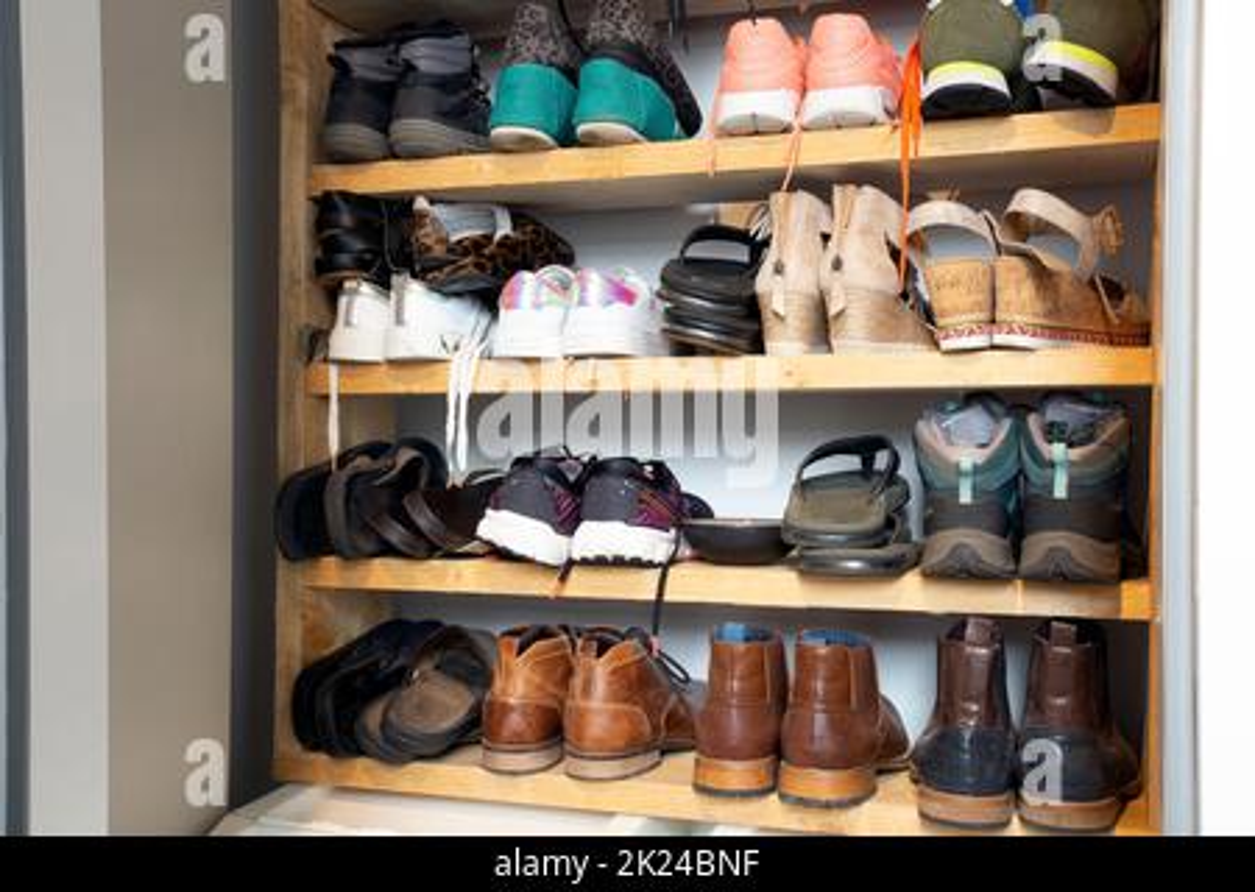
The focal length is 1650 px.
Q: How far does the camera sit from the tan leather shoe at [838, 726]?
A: approx. 127.7 centimetres
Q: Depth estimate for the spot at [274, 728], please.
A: approx. 144.9 centimetres
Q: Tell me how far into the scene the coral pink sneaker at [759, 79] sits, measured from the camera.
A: approx. 135.2 centimetres
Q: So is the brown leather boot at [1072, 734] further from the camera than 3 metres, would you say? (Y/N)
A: N
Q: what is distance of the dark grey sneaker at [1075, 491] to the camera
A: approx. 126.3 centimetres
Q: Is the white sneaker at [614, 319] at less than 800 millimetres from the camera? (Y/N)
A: N
